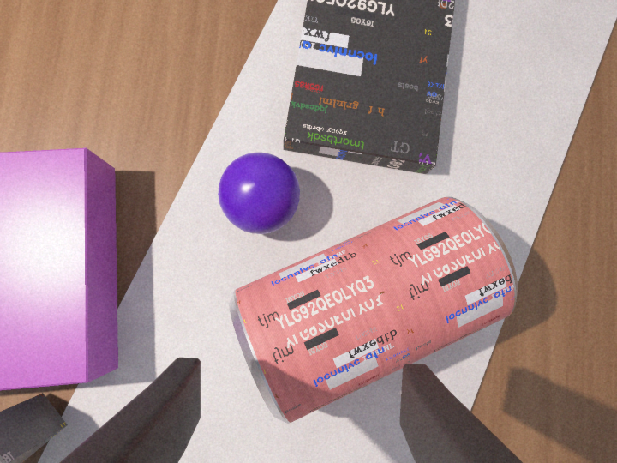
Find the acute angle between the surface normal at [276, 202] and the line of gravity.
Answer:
37 deg
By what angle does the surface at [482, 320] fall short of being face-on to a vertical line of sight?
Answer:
51 deg
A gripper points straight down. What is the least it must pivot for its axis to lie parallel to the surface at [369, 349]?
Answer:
65 deg
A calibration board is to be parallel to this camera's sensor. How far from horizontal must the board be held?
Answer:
9 deg
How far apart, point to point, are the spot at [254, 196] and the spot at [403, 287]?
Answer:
3.2 in
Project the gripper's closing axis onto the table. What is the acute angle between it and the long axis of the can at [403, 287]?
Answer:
26 deg
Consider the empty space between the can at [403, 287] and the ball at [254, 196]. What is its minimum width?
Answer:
0.8 in
